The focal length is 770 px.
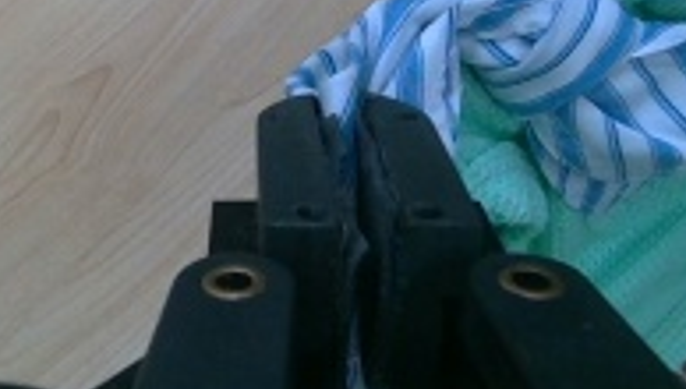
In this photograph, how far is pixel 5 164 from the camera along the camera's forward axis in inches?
10.28

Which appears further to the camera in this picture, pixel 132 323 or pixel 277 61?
pixel 277 61

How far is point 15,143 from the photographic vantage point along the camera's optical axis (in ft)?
0.867

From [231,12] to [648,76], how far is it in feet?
0.642

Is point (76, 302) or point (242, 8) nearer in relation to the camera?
point (76, 302)

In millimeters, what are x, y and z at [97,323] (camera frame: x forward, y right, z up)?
(241, -78, -41)

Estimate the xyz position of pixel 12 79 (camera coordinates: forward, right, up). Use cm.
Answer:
(27.4, -12.5, 4.3)

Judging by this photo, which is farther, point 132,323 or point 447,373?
point 132,323

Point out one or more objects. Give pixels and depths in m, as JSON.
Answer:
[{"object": "blue-and-white striped cloth strip", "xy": [588, 26], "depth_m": 0.104}]

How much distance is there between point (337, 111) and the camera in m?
0.098

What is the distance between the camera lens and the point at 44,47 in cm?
27.9

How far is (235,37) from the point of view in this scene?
279mm

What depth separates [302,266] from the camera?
77mm

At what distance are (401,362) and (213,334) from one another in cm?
2.3

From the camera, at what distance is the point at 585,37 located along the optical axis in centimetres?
10.5

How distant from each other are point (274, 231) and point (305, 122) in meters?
0.023

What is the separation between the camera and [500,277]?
0.072 m
